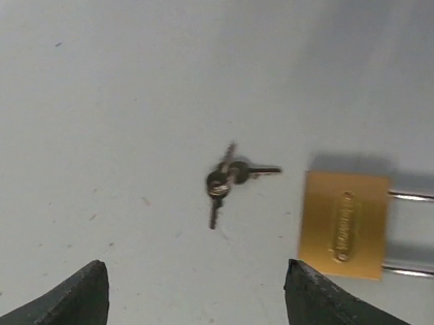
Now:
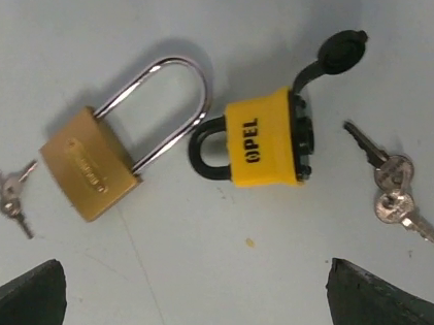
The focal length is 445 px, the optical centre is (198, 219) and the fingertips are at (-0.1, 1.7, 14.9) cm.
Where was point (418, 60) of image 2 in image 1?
out of view
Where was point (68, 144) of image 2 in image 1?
[344, 193]
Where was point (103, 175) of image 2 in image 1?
[354, 247]
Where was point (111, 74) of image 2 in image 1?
[425, 170]
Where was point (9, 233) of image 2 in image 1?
[193, 205]
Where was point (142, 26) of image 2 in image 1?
out of view
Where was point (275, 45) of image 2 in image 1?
out of view
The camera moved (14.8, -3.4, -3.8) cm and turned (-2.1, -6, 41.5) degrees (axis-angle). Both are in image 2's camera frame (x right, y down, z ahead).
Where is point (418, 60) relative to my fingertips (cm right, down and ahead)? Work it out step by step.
Same point in image 1: out of view, so can't triangulate
Depth ≈ 21.5 cm
Right of the camera = (x − centre x) × depth ÷ focal length = (418 − 198) × 21.5 ÷ 445 = 10.6 cm
Down from the camera = (y − centre y) × depth ÷ focal length = (60 − 219) × 21.5 ÷ 445 = -7.7 cm
From the fingertips = (right, down, depth) − fingertips = (10.6, -7.7, 21.5) − (-0.1, 1.7, 14.9) = (10.7, -9.4, 6.6) cm
Between the fingers? no
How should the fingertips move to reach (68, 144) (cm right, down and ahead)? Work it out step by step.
Same point in image 1: (344, 193)
Lens distortion: small
Without the rotation = (344, 193) rotated by (2.1, 6, -41.5) degrees = (332, 66)
Parallax in x = 332 − 68 = 264 px
Pixels from centre = 332 − 198 = 134 px
Depth = (focal length × move right − pixels from centre × move ahead) ÷ parallax = (445 × 14.8 − 134 × (-3.8)) ÷ 264 = (6586 − (-509.2)) ÷ 264 = 7095.2 ÷ 264 = 26.9 cm
Right of the camera = (x − centre x) × depth ÷ focal length = (68 − 198) × 26.9 ÷ 445 = -7.9 cm
Down from the camera = (y − centre y) × depth ÷ focal length = (144 − 219) × 26.9 ÷ 445 = -4.5 cm
From the fingertips = (right, down, depth) − fingertips = (-7.9, -4.5, 26.9) − (-0.1, 1.7, 14.9) = (-7.8, -6.2, 12.0) cm
Between the fingers? no
